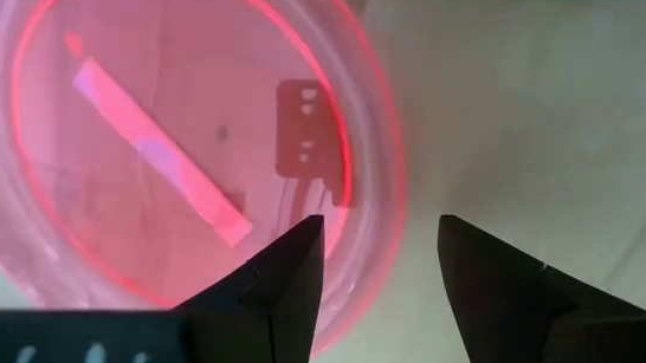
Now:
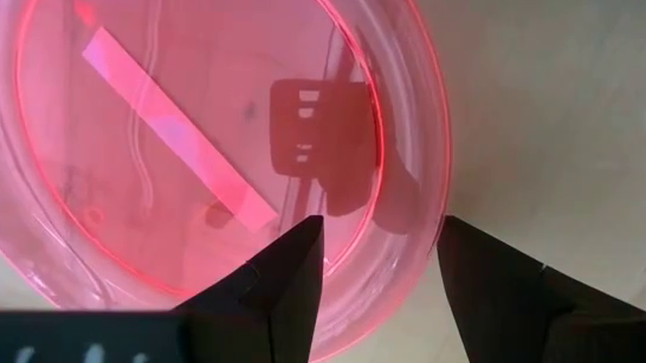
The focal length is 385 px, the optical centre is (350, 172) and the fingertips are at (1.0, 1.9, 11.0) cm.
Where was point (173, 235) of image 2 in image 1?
[153, 249]
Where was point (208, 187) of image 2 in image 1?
[189, 203]
